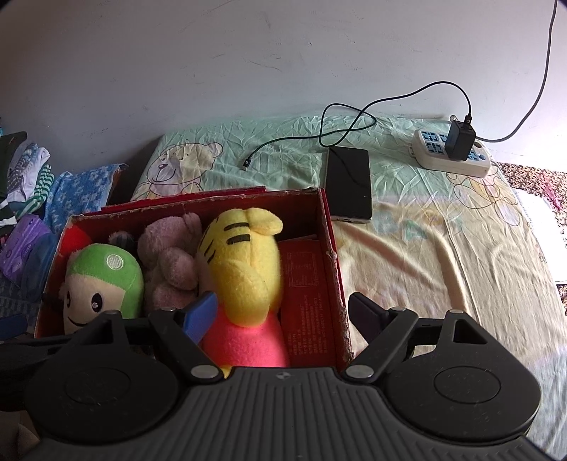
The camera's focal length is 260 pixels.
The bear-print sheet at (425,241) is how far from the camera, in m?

That's 0.35 m.

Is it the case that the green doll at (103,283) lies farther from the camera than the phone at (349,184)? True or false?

False.

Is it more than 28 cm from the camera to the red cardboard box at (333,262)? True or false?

False.

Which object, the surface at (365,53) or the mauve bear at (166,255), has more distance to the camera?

the surface at (365,53)

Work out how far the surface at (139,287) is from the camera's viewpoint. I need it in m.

It's 0.19 m away.

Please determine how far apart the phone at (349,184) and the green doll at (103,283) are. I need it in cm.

My estimate is 36 cm.

